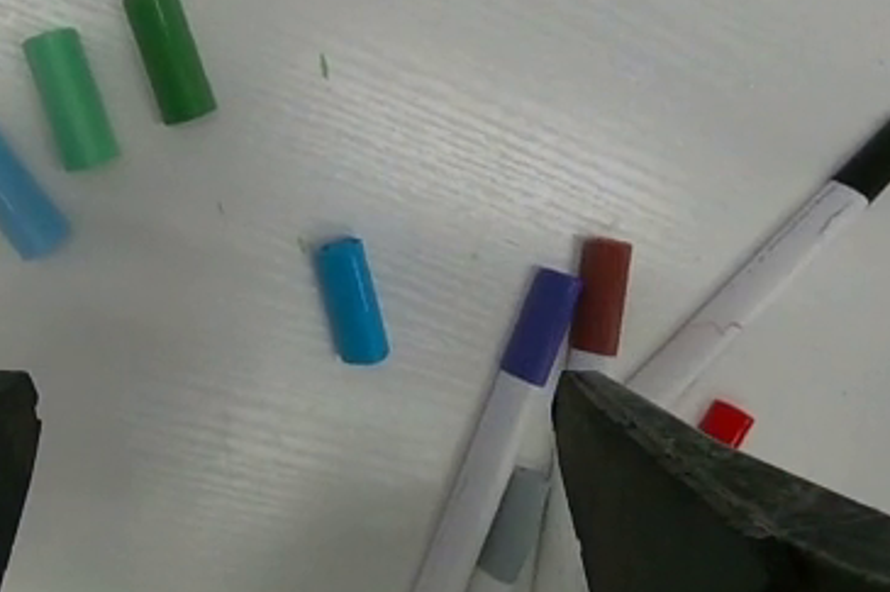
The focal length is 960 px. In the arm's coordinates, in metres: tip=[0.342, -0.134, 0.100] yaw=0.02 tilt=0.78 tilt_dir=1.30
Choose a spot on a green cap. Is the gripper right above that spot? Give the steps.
Green cap: at (154, 10)
Going straight down, the gripper lands at: (210, 302)
Gap right in the image ≈ -0.013 m
Gap up in the image ≈ 0.067 m
Image right, in the arm's axes = (cos(yaw), sin(yaw)) = (cos(0.02), sin(0.02)) = (1.000, 0.020)
Image up, in the arm's axes = (-sin(yaw), cos(yaw)) = (-0.020, 1.000)
Move = gap right × image right + gap up × image up = -0.013 × (1.000, 0.020) + 0.067 × (-0.020, 1.000) = (-0.014, 0.067) m
Goal = tip + move = (0.342, -0.134) + (-0.014, 0.067) = (0.328, -0.067) m
Length of the move = √((-0.014)² + 0.067²) = 0.068 m
Lined up (within 0.02 m)? 0.068 ≥ 0.02, so no
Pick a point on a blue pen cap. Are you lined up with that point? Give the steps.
Blue pen cap: at (537, 334)
Going straight down, the gripper lands at: (210, 302)
Gap right in the image ≈ 0.085 m
Gap up in the image ≈ -0.012 m
Image right, in the arm's axes = (cos(yaw), sin(yaw)) = (cos(0.02), sin(0.02)) = (1.000, 0.020)
Image up, in the arm's axes = (-sin(yaw), cos(yaw)) = (-0.020, 1.000)
Move = gap right × image right + gap up × image up = 0.085 × (1.000, 0.020) + (-0.012) × (-0.020, 1.000) = (0.085, -0.010) m
Goal = tip + move = (0.342, -0.134) + (0.085, -0.010) = (0.427, -0.144) m
Length of the move = √(0.085² + (-0.010)²) = 0.086 m
Lined up (within 0.02 m)? 0.086 ≥ 0.02, so no
